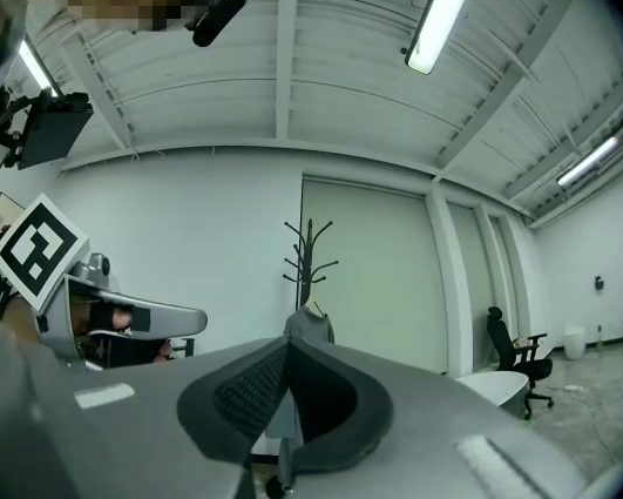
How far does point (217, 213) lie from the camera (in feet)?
4.656

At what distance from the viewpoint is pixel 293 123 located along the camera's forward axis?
1.574 m

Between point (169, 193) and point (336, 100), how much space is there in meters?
1.838

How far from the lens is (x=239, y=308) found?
3.890 ft

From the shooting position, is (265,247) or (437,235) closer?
(265,247)

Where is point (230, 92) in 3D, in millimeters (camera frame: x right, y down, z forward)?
(-711, -1439, 1198)

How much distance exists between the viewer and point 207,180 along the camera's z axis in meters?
1.524

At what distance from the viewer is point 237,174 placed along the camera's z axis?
158.9 centimetres

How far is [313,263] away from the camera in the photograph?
1550 millimetres

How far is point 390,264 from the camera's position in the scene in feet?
5.458

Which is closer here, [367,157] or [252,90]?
[252,90]

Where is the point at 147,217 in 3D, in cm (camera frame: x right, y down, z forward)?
(-158.0, -31.2, 130.3)

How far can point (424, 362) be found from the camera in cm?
136.7

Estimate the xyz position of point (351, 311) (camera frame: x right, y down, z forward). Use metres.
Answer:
(0.342, 0.527, 1.449)

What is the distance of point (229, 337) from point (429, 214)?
8.049ft

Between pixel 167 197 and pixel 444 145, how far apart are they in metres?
3.092

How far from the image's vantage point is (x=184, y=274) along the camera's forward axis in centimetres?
120.3

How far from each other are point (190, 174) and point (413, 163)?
2.422 m

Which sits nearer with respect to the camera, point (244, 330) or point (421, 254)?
point (244, 330)

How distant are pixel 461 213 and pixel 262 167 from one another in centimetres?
269.2

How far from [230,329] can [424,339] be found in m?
1.709
